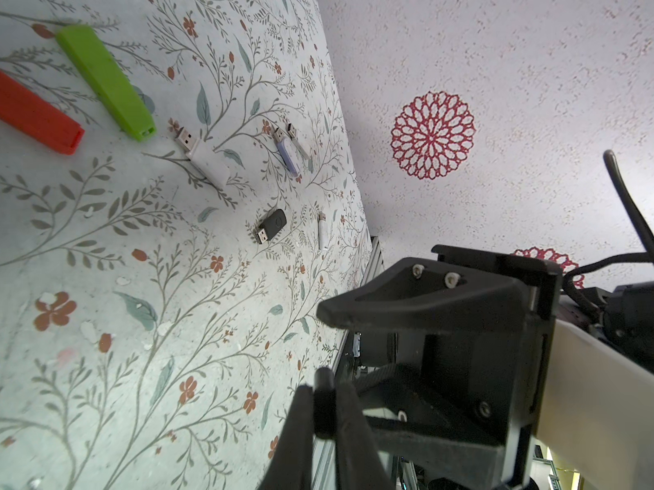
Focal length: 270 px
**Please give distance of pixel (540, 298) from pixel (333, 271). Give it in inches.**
Roughly 13.8 in in a straight line.

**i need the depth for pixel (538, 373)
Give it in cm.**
Maybe 11.4 cm.

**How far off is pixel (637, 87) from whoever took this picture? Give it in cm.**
Its depth is about 46.6 cm.

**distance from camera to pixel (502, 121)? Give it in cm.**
About 54.9 cm from the camera.

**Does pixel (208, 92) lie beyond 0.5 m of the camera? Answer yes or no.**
no

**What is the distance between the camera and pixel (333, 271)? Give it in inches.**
I'd estimate 18.0 in.

